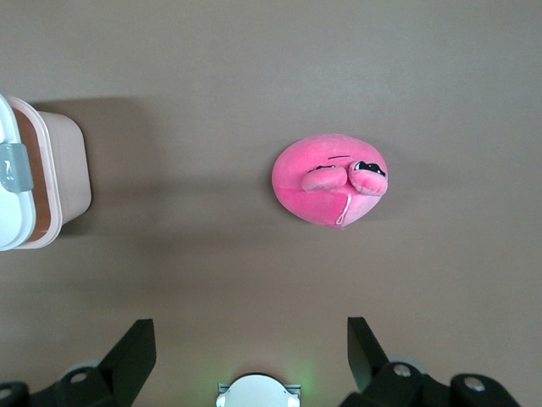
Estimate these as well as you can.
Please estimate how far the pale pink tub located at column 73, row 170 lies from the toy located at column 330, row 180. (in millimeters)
roughly 451 millimeters
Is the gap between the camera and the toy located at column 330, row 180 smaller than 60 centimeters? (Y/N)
Y
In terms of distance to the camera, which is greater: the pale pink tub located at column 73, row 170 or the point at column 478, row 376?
the pale pink tub located at column 73, row 170
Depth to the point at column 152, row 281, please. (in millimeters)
roughly 688 millimeters
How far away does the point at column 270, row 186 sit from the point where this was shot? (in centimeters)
roughly 62.8 centimeters
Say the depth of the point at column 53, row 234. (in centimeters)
roughly 51.5 centimeters
